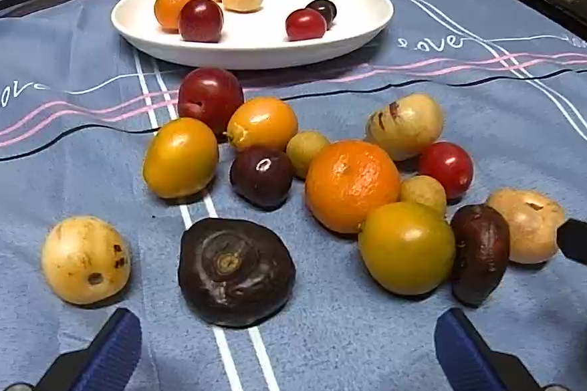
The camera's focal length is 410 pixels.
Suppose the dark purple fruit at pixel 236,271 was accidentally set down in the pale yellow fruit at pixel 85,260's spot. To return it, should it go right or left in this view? right
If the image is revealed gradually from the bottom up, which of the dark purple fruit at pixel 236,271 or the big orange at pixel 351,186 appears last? the big orange
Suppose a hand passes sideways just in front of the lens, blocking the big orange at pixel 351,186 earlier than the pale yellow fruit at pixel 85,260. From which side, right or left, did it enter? right
